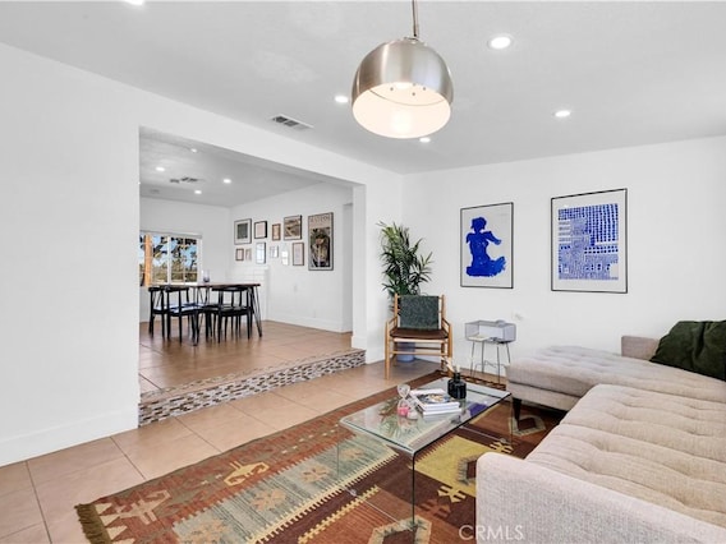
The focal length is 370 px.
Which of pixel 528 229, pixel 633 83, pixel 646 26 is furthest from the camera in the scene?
pixel 528 229

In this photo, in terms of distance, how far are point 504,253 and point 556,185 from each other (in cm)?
94

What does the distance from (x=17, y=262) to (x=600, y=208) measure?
4.90 metres

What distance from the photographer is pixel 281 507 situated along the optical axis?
1.98 meters

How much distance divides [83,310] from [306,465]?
188cm

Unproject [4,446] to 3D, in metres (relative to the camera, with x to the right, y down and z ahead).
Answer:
(-2.21, 1.08, 2.40)

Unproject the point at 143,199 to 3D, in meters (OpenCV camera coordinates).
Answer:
(-4.38, -1.45, 7.66)

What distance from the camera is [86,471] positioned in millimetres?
2344

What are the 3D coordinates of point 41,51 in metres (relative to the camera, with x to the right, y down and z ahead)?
(-2.02, -1.39, 2.43)

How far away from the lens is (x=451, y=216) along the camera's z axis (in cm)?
490

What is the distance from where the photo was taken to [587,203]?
3896 mm

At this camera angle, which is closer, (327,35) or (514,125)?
(327,35)

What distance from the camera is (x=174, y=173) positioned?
5.73 m

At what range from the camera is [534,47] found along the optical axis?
2.14 m

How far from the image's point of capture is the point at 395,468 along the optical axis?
92.5 inches

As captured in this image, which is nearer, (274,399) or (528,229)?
(274,399)

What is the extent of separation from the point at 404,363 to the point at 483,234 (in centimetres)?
197

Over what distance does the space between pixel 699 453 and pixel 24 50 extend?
14.1ft

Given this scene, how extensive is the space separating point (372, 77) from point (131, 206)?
8.08 feet

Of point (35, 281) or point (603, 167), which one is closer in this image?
point (35, 281)

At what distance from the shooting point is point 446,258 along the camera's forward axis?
16.3ft

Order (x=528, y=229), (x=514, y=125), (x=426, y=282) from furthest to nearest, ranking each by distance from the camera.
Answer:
1. (x=426, y=282)
2. (x=528, y=229)
3. (x=514, y=125)

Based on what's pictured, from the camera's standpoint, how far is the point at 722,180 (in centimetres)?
324
